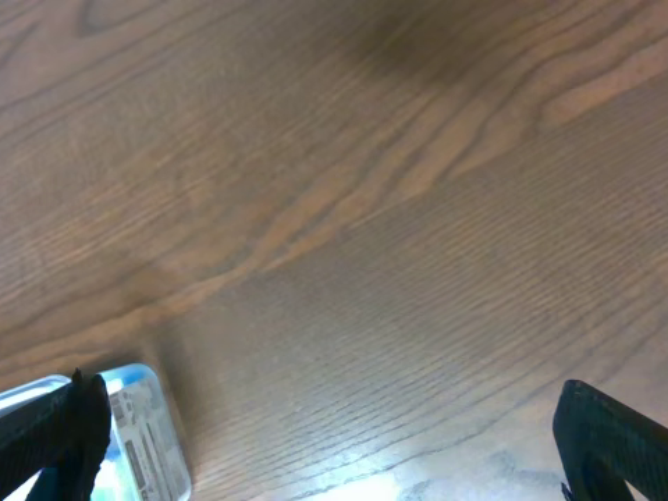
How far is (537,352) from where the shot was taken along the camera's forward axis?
0.979 feet

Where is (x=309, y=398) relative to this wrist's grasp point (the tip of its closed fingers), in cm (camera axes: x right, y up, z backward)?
(-1.7, -7.3, -23.2)

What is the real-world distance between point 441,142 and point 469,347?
0.142 meters

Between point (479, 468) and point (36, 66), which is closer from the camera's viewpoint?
point (479, 468)

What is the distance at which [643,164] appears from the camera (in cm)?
29.0

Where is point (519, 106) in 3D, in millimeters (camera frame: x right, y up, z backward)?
(126, 98, -306)

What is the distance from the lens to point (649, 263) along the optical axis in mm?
288

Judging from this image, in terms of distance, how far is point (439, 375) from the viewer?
0.310 metres

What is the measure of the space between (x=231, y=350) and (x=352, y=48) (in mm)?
241

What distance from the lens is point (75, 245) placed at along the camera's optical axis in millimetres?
369

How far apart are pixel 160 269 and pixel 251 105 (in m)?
0.146

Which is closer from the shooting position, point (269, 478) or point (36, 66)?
point (269, 478)

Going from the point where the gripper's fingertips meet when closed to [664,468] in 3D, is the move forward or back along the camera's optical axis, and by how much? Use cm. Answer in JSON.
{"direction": "back", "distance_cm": 3.0}

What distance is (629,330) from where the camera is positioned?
289mm

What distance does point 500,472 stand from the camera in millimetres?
300

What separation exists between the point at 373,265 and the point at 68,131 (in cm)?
27.8

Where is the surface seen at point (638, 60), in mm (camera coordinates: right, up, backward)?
(199, 124, -293)

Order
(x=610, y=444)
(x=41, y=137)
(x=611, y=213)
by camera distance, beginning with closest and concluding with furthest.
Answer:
(x=610, y=444), (x=611, y=213), (x=41, y=137)

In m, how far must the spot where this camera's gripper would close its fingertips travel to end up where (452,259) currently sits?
0.233

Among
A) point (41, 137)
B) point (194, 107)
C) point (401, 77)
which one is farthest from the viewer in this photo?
point (41, 137)

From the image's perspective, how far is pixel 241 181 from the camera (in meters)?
0.342

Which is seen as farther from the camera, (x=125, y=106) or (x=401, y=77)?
(x=125, y=106)

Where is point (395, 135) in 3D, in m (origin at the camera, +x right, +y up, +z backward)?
(0.044, 0.082, -0.321)

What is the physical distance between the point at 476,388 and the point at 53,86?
0.414 m

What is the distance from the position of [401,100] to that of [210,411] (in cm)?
26.9

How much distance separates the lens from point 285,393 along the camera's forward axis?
330mm

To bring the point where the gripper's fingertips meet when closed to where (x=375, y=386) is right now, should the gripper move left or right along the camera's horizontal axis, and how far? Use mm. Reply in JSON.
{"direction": "right", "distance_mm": 30}
